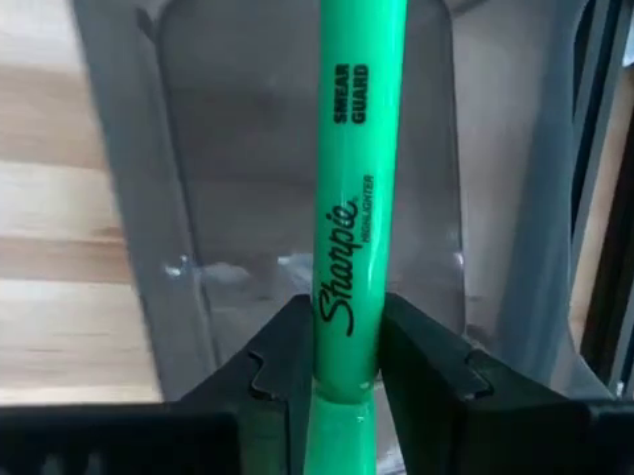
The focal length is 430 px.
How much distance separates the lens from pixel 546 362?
0.751 ft

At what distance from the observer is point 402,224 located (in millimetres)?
189

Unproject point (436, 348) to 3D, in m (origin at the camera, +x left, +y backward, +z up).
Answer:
(-0.021, -0.074, -0.019)

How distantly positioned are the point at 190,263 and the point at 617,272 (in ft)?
0.681

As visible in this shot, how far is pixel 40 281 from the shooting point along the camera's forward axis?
153 mm

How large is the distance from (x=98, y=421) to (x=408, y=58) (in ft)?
0.574

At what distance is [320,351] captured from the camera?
91mm

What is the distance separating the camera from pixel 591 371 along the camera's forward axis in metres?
0.227

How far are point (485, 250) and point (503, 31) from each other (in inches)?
3.82

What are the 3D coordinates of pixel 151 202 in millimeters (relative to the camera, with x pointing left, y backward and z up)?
(62, -158, 13)

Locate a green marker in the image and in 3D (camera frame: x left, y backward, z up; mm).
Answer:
[350,158], at (-6, -83, 15)

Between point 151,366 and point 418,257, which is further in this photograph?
point 418,257

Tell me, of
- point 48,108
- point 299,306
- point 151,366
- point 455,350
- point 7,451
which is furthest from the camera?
point 151,366

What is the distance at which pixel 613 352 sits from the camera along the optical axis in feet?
0.715

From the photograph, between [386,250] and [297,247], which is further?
[297,247]

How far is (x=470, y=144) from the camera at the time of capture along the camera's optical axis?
0.191 meters

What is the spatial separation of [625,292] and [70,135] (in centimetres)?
25.7

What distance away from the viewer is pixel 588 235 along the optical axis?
0.217 meters
